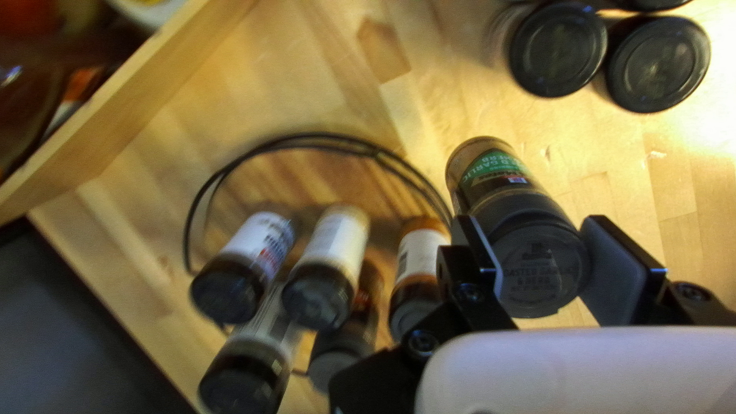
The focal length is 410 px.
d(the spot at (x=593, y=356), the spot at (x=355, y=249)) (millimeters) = 218
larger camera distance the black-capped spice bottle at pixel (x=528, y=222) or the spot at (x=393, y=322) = spot at (x=393, y=322)
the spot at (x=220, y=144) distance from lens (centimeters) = 34.8
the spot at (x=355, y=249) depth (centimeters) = 28.7
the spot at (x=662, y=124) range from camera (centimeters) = 29.6
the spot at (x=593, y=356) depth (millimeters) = 75
